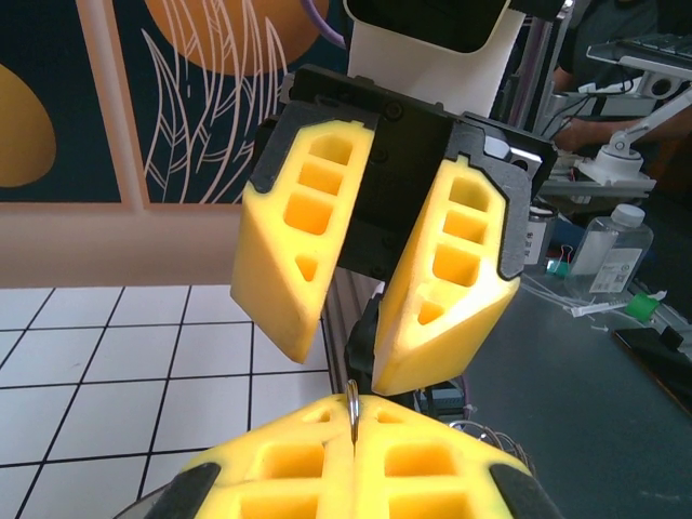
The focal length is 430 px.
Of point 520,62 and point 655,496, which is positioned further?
point 520,62

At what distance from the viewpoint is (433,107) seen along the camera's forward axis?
137 millimetres

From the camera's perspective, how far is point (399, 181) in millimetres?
149

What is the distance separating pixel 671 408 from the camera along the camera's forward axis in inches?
21.23

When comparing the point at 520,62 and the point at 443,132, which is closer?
the point at 443,132

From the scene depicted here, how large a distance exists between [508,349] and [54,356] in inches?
23.76

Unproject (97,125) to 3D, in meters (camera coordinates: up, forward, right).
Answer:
(0.192, 0.598, -0.347)

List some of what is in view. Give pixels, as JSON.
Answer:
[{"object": "keyring", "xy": [353, 402]}]

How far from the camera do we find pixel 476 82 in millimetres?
137

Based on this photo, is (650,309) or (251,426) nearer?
(251,426)

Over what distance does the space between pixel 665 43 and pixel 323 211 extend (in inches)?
25.34

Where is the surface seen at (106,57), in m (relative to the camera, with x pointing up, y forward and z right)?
(0.267, 0.553, -0.310)

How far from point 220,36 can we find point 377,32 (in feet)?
1.67

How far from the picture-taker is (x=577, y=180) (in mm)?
1198

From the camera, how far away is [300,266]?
94 millimetres

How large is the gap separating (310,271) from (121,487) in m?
0.43

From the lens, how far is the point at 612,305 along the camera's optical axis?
0.70 meters

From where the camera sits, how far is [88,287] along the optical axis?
0.72 m
